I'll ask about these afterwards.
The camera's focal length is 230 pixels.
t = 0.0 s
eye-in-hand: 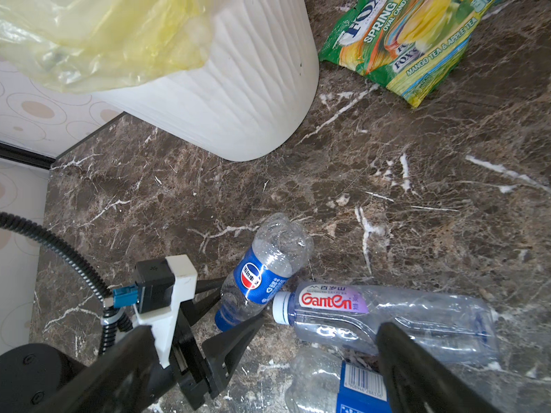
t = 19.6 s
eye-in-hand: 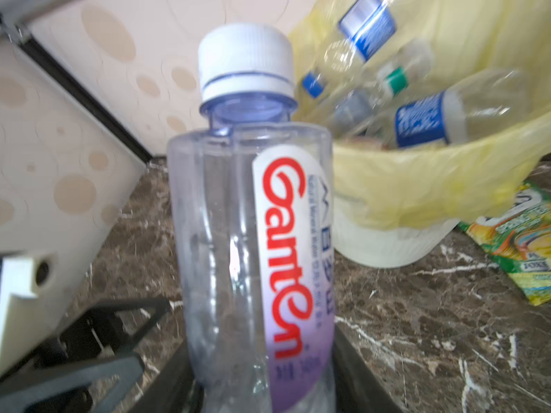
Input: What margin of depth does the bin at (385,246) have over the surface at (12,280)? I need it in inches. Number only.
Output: 5.8
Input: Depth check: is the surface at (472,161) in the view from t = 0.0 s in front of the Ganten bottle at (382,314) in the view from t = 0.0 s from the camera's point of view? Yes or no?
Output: no
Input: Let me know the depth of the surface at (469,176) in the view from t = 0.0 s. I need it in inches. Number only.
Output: 9.3
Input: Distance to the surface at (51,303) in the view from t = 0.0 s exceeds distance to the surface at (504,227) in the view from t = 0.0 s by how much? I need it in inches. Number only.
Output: 12.2
